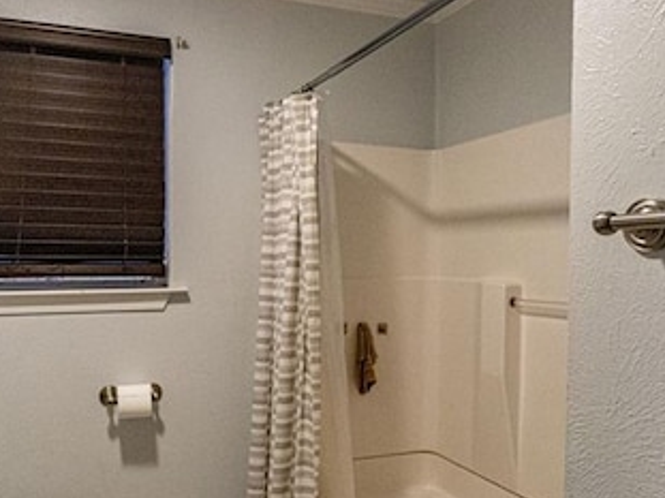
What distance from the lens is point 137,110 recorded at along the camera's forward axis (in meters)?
2.12

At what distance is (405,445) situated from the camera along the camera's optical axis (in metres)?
2.47

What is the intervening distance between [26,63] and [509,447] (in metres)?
2.17

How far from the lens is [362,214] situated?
2.45 metres

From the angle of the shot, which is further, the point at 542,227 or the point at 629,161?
the point at 542,227

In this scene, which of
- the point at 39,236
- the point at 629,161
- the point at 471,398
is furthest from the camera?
the point at 471,398

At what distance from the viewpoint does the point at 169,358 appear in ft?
6.96

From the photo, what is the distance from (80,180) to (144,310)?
0.52 meters

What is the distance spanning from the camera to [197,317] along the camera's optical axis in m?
2.17

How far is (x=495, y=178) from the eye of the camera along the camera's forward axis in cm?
228

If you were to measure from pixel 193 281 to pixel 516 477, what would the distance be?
137cm

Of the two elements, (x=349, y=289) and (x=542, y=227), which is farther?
(x=349, y=289)

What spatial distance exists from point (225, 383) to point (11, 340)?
77 centimetres

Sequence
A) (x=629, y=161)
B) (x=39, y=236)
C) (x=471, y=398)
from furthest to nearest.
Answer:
1. (x=471, y=398)
2. (x=39, y=236)
3. (x=629, y=161)

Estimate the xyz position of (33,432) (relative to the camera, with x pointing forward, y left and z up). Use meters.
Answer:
(1.93, 1.05, -0.64)

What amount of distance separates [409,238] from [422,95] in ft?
2.10

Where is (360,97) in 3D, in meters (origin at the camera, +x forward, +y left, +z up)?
(2.51, -0.11, 0.63)

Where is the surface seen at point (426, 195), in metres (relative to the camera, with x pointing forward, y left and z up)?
(2.59, -0.40, 0.23)

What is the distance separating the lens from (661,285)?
28.4 inches

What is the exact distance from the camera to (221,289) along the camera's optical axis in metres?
2.22

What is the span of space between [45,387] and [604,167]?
1.87 meters

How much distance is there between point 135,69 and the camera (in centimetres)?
212

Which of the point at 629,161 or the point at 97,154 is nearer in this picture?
the point at 629,161
